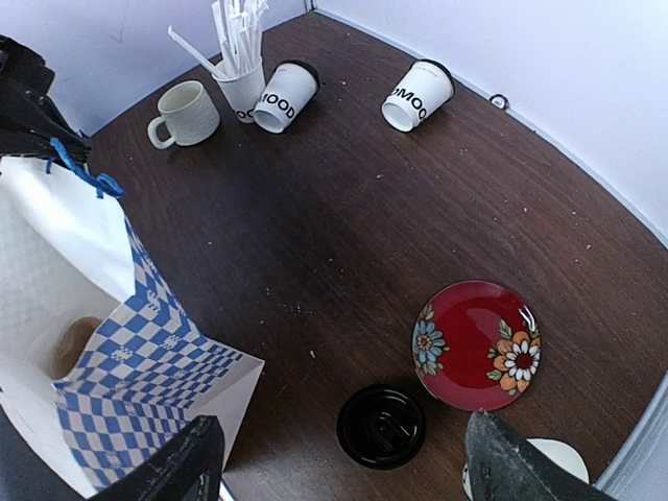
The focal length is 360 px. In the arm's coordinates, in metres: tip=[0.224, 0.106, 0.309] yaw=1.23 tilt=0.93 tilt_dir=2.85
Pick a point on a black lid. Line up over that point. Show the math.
Black lid: pixel (381, 425)
Where the gripper would land: (364, 433)
Gap right in the image ≈ 0.018 m
Gap up in the image ≈ 0.007 m
Image right, in the arm's axes = (cos(yaw), sin(yaw)) = (cos(1.23), sin(1.23)) = (0.334, 0.942)
Image up, in the arm's axes = (-sin(yaw), cos(yaw)) = (-0.942, 0.334)
Move = gap right * image right + gap up * image up = 0.018 * (0.334, 0.942) + 0.007 * (-0.942, 0.334) = (-0.001, 0.019) m
Target = tip + move = (0.224, 0.106) + (-0.001, 0.019) = (0.223, 0.125) m
Distance to move = sqrt((-0.001)^2 + 0.019^2) = 0.019 m
Lined up before moving (within 0.02 m)? 0.019 < 0.02, so yes
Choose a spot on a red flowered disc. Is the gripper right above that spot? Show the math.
Red flowered disc: pixel (476, 336)
Where the gripper would land: (364, 433)
Gap right in the image ≈ 0.136 m
Gap up in the image ≈ 0.101 m
Image right, in the arm's axes = (cos(yaw), sin(yaw)) = (cos(1.23), sin(1.23)) = (0.334, 0.942)
Image up, in the arm's axes = (-sin(yaw), cos(yaw)) = (-0.942, 0.334)
Move = gap right * image right + gap up * image up = 0.136 * (0.334, 0.942) + 0.101 * (-0.942, 0.334) = (-0.050, 0.162) m
Target = tip + move = (0.224, 0.106) + (-0.050, 0.162) = (0.174, 0.268) m
Distance to move = sqrt((-0.050)^2 + 0.162^2) = 0.170 m
Lined up (within 0.02 m)? 0.170 >= 0.02, so no
